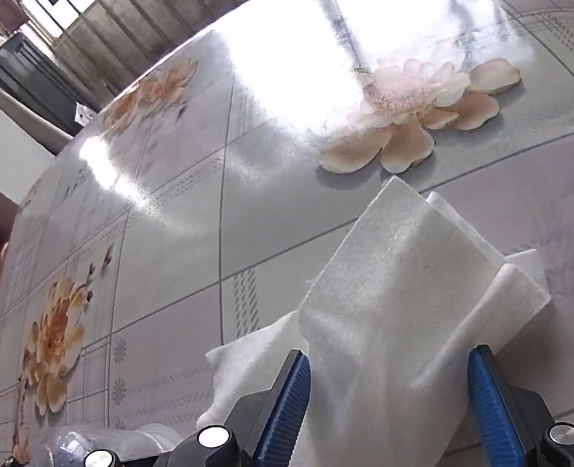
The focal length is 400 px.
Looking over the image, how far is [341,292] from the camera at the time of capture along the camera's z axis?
124 millimetres

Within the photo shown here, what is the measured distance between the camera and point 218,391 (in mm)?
148

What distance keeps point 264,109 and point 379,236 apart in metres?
0.146

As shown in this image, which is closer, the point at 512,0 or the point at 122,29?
the point at 512,0

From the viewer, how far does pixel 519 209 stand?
0.122 metres

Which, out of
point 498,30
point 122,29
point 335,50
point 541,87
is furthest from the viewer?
point 122,29

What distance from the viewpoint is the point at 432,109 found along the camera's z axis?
167 mm

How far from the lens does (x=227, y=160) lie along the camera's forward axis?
23.2 cm

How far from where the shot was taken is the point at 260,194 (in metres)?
0.199

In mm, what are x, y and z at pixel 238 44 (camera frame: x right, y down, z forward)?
(-51, -166, 326)

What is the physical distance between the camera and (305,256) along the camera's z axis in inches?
6.46

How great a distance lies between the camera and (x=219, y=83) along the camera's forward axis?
0.300 m

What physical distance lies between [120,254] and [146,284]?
5.0 centimetres

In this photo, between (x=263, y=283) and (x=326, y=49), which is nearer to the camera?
(x=263, y=283)

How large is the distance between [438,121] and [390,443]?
133 mm

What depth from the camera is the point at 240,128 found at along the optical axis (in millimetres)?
244

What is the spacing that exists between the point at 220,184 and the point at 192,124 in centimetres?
8.8

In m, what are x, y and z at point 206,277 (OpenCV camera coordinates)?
(-0.040, 0.020, 0.192)

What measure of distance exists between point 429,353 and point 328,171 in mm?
102

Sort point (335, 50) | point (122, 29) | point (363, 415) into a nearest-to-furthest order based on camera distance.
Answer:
point (363, 415) → point (335, 50) → point (122, 29)

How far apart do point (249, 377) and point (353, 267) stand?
0.057m

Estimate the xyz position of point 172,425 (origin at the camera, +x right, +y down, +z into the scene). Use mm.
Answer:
(-56, 83, 160)

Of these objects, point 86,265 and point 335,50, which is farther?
point 86,265
